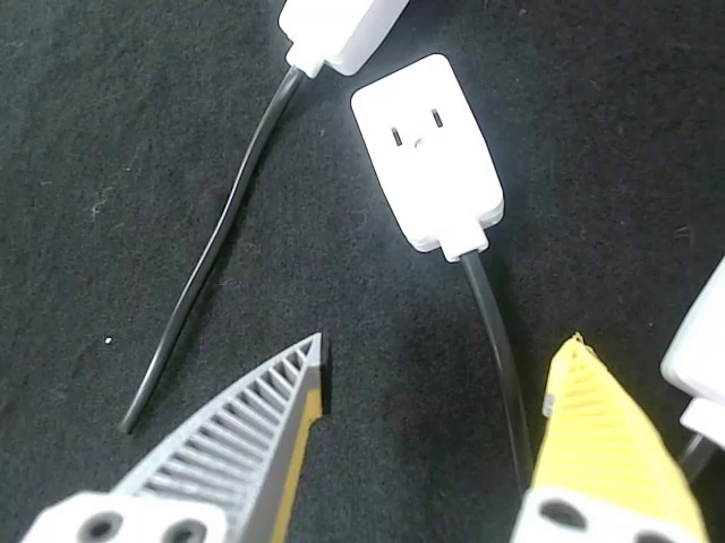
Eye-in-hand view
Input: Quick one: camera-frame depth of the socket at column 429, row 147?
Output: about 0.142 meters
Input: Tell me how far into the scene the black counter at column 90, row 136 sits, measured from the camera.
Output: about 0.211 meters
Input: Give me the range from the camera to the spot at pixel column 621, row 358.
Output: about 0.136 meters
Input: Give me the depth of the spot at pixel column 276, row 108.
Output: about 0.183 meters
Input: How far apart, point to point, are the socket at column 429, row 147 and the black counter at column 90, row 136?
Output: about 0.147 meters
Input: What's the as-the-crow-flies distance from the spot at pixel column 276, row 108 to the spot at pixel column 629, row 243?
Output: about 0.121 meters
